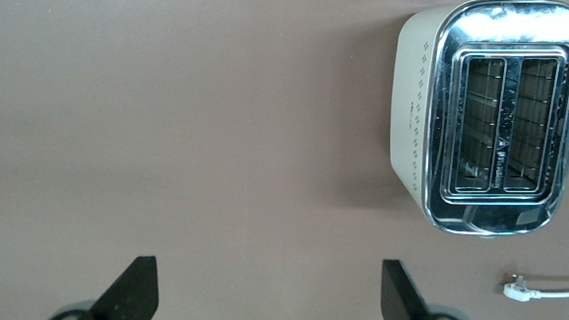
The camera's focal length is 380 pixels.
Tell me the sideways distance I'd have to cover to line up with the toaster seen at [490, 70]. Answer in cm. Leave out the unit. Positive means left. -21.2
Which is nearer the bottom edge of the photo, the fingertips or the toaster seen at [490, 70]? the fingertips
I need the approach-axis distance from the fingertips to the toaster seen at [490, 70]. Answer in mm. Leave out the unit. 238
